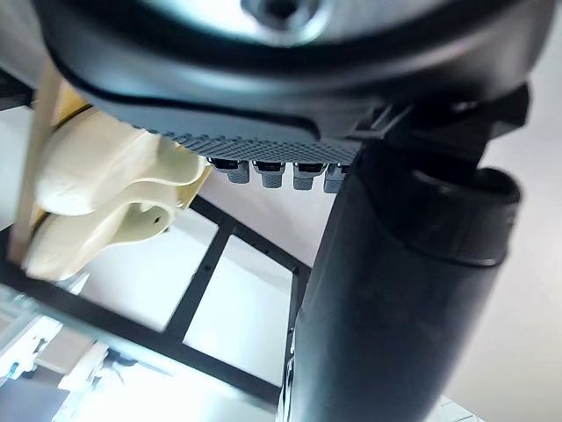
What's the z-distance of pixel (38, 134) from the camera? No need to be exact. Close to 6 inches.
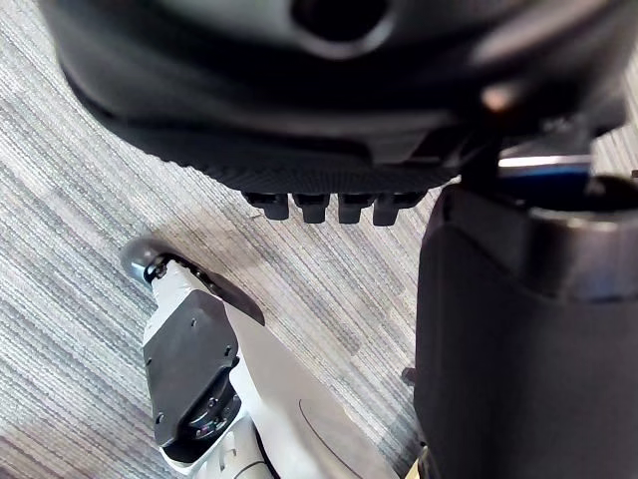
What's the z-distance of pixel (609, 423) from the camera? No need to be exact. Close to 2 inches.
